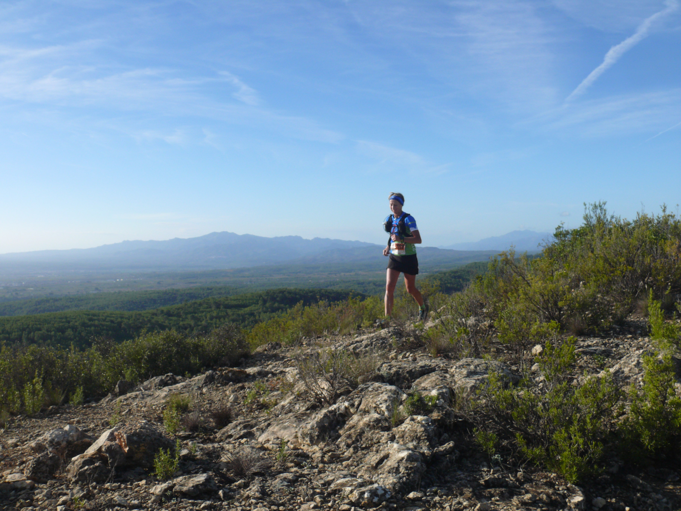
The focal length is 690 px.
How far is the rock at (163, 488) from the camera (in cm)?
390.0
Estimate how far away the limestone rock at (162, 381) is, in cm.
645.0
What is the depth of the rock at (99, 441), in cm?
435.0
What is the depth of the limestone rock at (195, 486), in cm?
345.0
